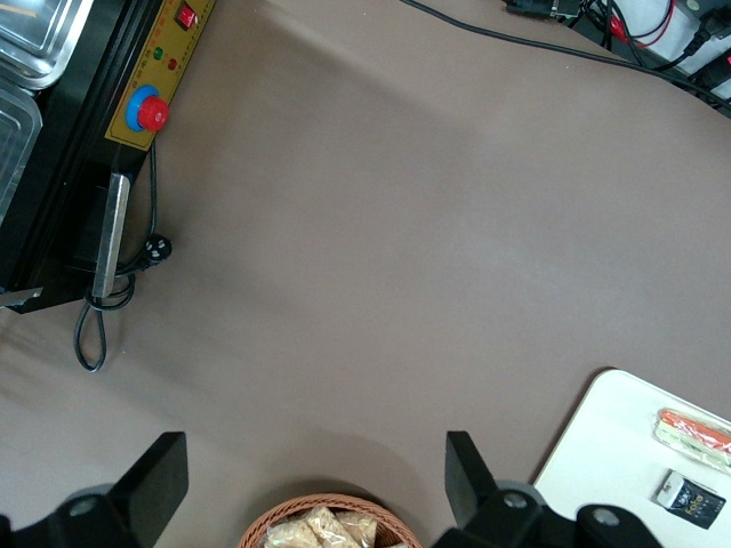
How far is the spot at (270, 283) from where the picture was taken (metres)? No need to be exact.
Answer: 0.60 metres.
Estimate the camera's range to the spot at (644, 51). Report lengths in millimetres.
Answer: 567 millimetres.
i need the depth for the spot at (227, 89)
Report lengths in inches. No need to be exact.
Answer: 22 inches.
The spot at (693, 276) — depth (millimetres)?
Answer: 593 millimetres.
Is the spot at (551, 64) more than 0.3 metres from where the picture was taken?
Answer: Yes.
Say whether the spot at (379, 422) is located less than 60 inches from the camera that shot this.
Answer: Yes.
